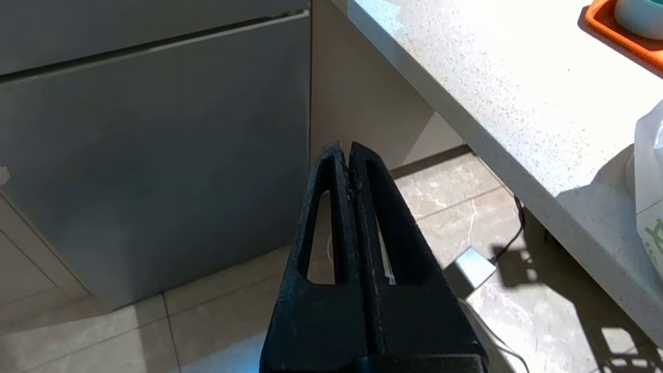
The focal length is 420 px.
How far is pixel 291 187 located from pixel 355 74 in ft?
1.075

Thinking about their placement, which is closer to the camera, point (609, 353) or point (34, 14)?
point (34, 14)

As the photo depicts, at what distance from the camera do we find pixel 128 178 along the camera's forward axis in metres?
0.822

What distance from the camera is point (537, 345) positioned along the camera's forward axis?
1.160 m

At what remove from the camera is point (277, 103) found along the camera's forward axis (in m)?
0.860

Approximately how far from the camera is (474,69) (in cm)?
57.0

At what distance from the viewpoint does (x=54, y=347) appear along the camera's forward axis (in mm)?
1082

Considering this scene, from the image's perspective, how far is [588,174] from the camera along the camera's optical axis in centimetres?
46.1

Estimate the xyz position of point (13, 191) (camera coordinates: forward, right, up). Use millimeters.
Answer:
(723, -568, -8)

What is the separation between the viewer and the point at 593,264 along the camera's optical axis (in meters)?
0.418

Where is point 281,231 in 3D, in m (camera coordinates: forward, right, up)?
(1.223, -0.146, -0.127)

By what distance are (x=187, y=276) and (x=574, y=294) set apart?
1.107 m

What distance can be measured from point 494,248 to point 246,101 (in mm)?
919

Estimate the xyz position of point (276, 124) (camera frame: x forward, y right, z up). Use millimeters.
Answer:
(904, -119, 136)

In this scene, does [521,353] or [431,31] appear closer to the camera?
[431,31]

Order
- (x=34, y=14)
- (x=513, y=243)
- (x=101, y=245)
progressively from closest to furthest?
(x=34, y=14) < (x=101, y=245) < (x=513, y=243)

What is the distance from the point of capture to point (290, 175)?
105.7 cm

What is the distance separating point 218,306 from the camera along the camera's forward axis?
3.847 ft

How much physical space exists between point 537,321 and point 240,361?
0.811 metres

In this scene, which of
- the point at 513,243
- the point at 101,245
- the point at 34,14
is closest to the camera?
the point at 34,14

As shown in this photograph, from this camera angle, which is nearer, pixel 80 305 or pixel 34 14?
pixel 34 14

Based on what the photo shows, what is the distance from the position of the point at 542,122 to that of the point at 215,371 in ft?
3.097

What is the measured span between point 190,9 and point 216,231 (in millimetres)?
595
